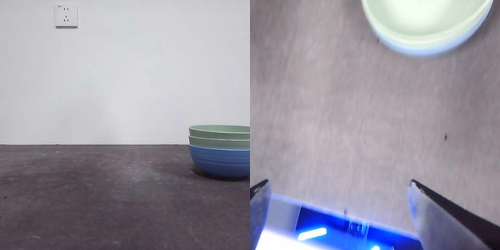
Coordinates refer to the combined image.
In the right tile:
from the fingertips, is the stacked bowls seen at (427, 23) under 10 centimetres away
nope
